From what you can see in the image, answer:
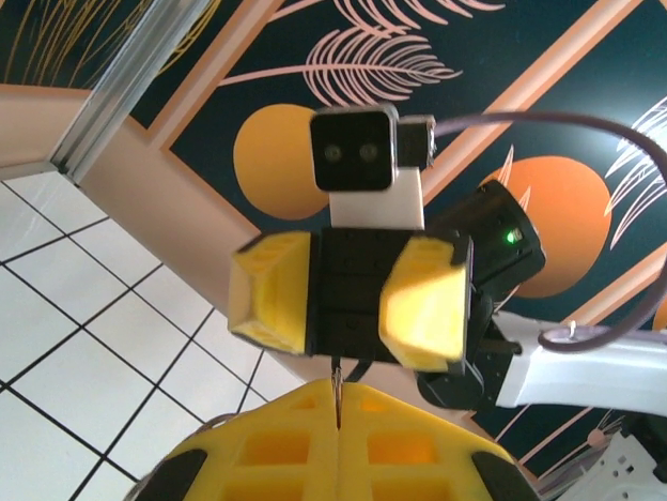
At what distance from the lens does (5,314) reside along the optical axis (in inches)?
15.28

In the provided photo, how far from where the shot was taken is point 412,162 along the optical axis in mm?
211

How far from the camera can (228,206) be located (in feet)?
2.225

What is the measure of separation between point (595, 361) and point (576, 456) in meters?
0.621

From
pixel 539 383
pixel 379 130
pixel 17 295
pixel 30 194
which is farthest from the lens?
pixel 30 194

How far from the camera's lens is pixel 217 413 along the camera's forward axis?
0.494 metres

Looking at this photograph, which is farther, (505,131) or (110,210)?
(110,210)

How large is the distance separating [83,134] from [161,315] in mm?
313

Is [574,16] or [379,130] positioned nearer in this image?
[379,130]

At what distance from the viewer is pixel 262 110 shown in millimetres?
629

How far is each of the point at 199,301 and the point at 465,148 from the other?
1.494ft

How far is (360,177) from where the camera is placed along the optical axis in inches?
8.50

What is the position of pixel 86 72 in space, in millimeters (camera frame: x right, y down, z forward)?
(-325, -234, 547)

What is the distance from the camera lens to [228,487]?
5.8 centimetres

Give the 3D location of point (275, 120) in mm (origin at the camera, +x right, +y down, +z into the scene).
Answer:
(-87, -195, 632)

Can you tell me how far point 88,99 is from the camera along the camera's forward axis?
59.8 cm

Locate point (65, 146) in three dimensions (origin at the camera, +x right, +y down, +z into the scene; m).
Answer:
(-0.404, -0.157, 0.628)

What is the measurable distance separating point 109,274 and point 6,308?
0.137 metres

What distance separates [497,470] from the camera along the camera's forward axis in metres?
0.060

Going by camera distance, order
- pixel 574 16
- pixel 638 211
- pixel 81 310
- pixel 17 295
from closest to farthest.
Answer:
pixel 17 295
pixel 81 310
pixel 574 16
pixel 638 211

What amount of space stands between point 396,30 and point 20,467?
2.060 feet

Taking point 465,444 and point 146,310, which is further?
point 146,310

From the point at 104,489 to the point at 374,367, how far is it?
48.4 cm
